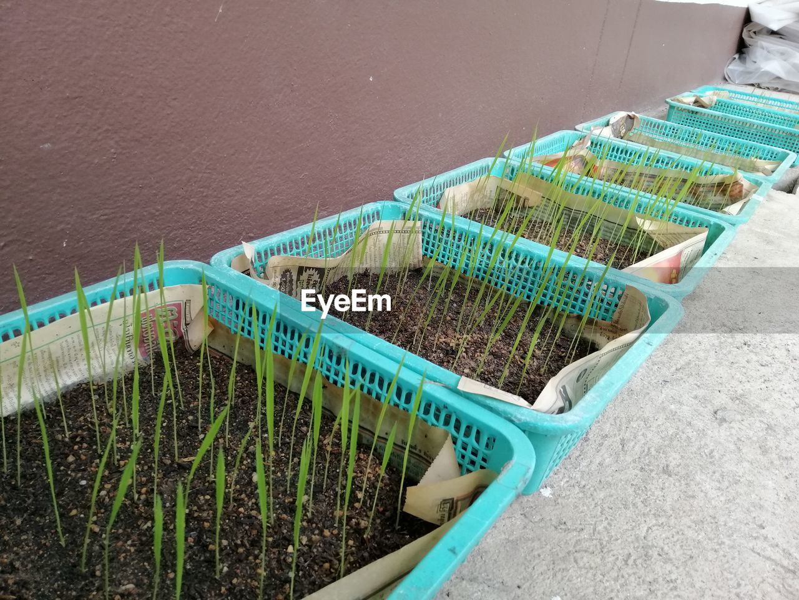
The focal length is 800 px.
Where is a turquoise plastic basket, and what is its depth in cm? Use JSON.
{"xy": [502, 275], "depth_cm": 64.3}
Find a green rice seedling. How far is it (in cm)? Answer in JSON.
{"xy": [20, 377], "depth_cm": 41.4}
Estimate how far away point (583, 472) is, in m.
0.535
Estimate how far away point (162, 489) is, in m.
0.440
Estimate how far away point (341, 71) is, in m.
0.643
